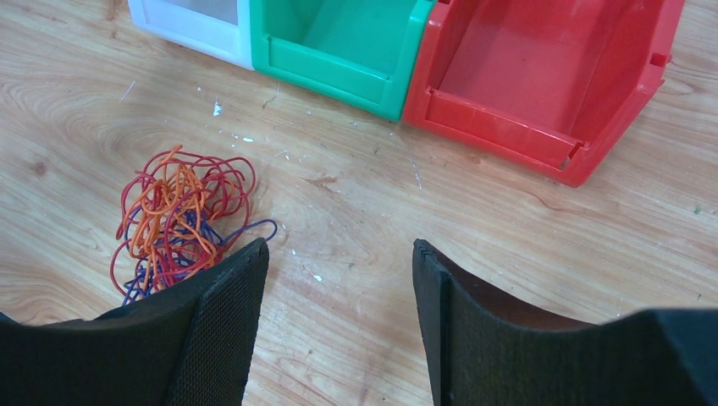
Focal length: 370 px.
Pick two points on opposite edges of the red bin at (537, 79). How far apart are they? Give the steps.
Real size ≈ 12.0 cm
Edges: (422, 40), (649, 99)
Apparent size = √((649 − 422)² + (99 − 40)²) = 235 px
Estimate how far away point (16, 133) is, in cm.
33.7
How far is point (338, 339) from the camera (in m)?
0.251
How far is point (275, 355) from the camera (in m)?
0.255
